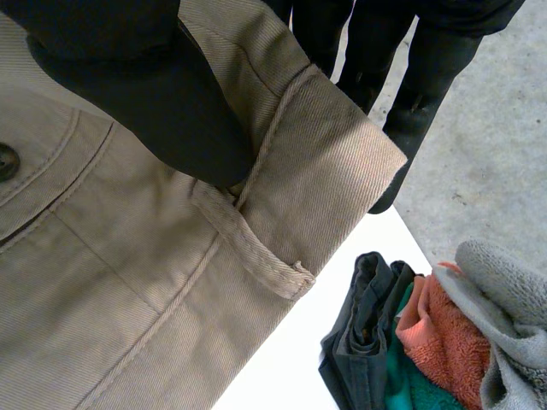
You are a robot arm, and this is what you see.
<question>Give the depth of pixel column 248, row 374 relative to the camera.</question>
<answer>0.227 meters</answer>
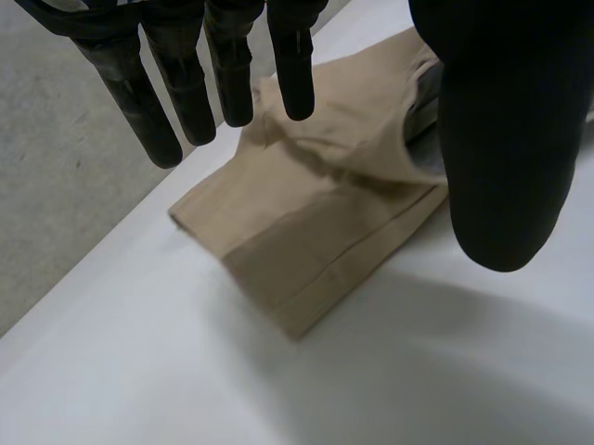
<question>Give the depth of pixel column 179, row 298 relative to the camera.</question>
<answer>0.257 meters</answer>
